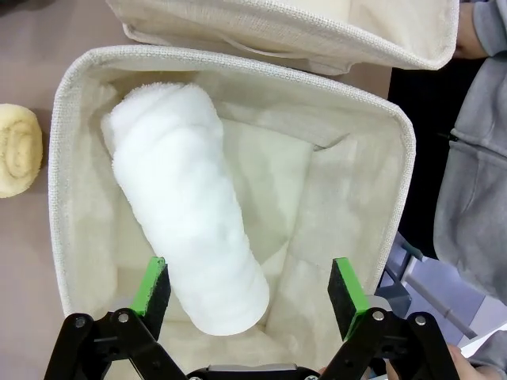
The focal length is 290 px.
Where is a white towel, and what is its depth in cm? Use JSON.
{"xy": [164, 132], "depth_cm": 16.6}
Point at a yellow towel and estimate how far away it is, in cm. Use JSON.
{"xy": [20, 130], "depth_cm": 17.2}
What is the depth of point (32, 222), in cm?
23.3
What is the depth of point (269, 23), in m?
0.128
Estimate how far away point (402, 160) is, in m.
0.182
